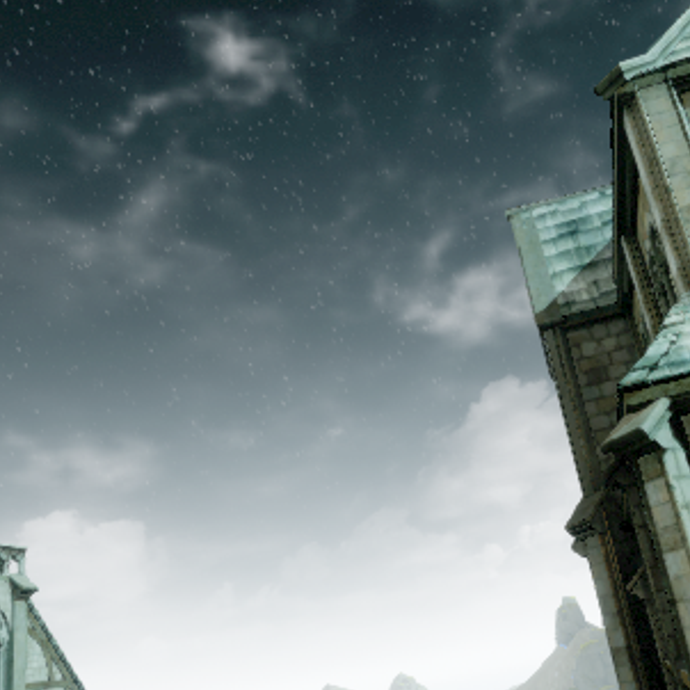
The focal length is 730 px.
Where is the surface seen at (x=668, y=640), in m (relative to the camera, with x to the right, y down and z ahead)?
(5.05, 4.61, 10.44)

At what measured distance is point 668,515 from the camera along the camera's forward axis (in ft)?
26.5

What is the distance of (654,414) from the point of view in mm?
8282

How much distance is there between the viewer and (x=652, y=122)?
11352mm

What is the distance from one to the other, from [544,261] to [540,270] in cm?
40

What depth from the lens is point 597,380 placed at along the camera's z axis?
19.1m

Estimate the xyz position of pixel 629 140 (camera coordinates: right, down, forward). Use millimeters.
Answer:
(4857, -3419, 12054)

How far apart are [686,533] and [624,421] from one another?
1606 mm

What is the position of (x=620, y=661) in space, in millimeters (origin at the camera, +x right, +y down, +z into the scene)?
(6603, 7566, 16135)

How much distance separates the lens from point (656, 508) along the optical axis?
8.24 meters

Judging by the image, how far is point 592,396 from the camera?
62.3ft

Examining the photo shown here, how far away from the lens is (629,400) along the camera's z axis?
28.4 feet

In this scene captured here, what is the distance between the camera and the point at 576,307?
19972mm

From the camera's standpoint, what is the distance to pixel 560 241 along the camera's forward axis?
22212mm
